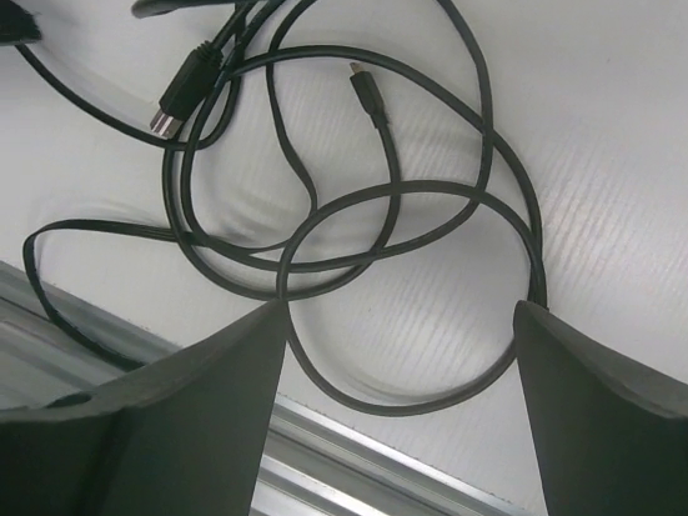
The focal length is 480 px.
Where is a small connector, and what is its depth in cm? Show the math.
Position in the image: (192, 85)
Edges: (158, 134), (215, 49)
Span in the image = √((215 − 158)² + (134 − 49)²) = 102 px
Real span ≈ 5.5 cm
Depth = focal length × real span ÷ span in the image = 480 × 5.5 ÷ 102 = 25.9 cm
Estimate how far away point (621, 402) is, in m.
0.077
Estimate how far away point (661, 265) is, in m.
0.248
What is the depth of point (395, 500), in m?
0.288
